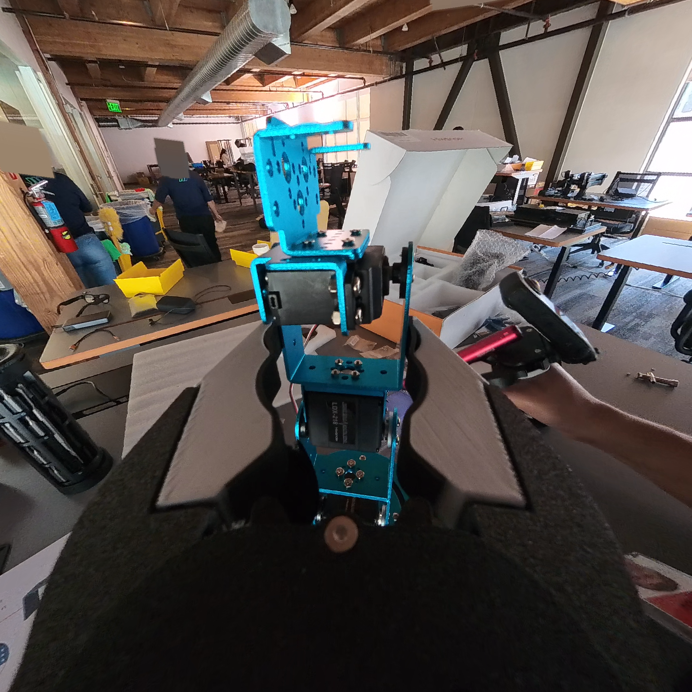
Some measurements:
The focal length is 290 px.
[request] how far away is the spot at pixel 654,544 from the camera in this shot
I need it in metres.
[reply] roughly 0.281 metres
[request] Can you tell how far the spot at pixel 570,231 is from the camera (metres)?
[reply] roughly 2.383 metres
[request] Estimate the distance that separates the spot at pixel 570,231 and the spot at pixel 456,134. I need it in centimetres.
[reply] roughly 252.5 centimetres
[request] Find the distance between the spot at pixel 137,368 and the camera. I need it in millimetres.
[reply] roughly 538 millimetres
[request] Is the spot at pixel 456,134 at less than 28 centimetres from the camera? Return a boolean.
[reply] false
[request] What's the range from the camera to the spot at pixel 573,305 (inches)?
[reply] roughly 113.6 inches
